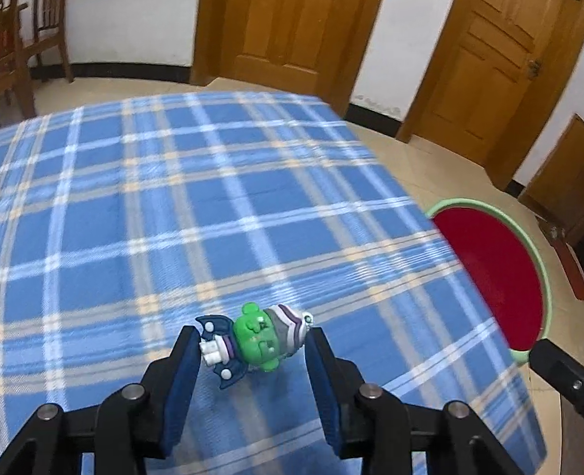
Point to the blue plaid tablecloth.
column 162, row 227
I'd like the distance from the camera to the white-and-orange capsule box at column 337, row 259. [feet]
No white-and-orange capsule box in view, so I can't say.
Which is farther away in this picture, the spot at pixel column 300, row 77 or the spot at pixel column 432, row 57?
As for the spot at pixel column 300, row 77 and the spot at pixel column 432, row 57, the farther away is the spot at pixel column 300, row 77.
Next, the distance between the spot at pixel column 29, row 75 and the spot at pixel column 56, row 94. [feet]
A string stretched from the spot at pixel column 29, row 75 to the spot at pixel column 56, row 94 would measure 1.2 ft.
